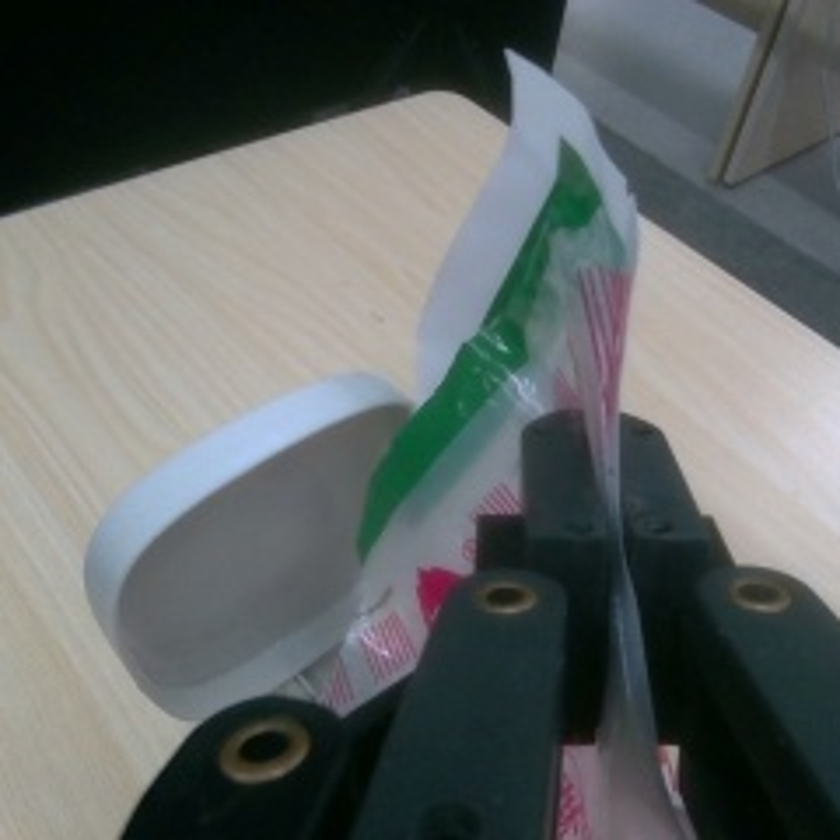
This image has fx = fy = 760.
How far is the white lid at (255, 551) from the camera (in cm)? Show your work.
True size ~ 5.6 cm
Edges: (112, 644), (368, 479)
Apparent size = sqrt((368 - 112)**2 + (644 - 479)**2) = 305 px
Distance from the camera = focal length * true size / apparent size = 760 * 5.6 / 305 = 14.0 cm
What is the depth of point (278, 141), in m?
0.509
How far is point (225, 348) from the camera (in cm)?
38.5
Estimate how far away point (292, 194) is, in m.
0.474
